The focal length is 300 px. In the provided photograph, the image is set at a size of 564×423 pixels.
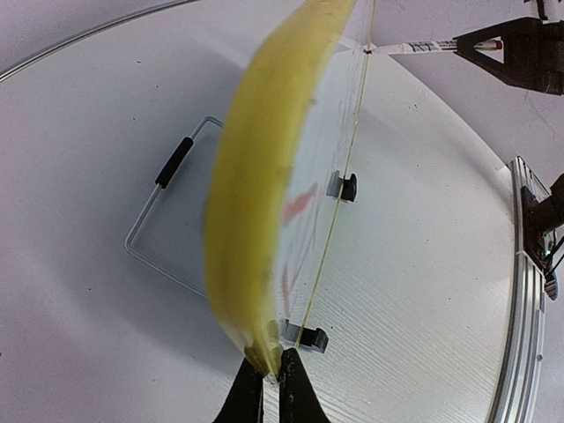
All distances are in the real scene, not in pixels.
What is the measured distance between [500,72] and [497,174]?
0.41 meters

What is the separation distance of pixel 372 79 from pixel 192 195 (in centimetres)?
39.0

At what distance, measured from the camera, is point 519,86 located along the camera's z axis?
0.19m

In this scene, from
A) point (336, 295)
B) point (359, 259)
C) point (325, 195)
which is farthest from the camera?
point (325, 195)

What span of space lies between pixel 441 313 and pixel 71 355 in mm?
349

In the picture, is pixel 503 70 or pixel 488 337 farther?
pixel 488 337

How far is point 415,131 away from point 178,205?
0.38 metres

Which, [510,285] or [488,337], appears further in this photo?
[510,285]

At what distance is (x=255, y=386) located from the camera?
70 mm

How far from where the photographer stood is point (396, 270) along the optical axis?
288mm

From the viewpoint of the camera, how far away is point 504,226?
1.375 ft

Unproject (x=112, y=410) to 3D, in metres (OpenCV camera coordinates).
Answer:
(-0.110, 0.138, 0.150)

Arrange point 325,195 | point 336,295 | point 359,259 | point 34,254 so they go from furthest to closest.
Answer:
point 325,195
point 359,259
point 336,295
point 34,254

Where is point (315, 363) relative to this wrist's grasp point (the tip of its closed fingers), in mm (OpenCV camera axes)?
(33, 74, 122)

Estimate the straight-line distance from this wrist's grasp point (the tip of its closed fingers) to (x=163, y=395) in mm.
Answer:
132

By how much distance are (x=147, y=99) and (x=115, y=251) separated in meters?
0.17

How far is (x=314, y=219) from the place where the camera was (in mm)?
280

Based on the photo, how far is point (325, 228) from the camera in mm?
283

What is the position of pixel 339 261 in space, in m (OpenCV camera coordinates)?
(0.060, 0.051, 0.270)

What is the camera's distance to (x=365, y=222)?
30.4 centimetres

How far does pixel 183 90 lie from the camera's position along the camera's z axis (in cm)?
30.9

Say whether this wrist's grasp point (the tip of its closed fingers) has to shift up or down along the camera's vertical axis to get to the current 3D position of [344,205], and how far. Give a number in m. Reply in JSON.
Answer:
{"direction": "up", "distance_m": 0.052}

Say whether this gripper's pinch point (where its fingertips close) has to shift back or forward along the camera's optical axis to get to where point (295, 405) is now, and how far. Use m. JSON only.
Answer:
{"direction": "back", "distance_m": 0.033}

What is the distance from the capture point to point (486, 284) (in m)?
0.33

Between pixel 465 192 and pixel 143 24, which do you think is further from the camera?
pixel 465 192

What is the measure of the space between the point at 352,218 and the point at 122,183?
8.71 inches

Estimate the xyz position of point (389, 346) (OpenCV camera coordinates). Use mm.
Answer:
(107, 130, 243)
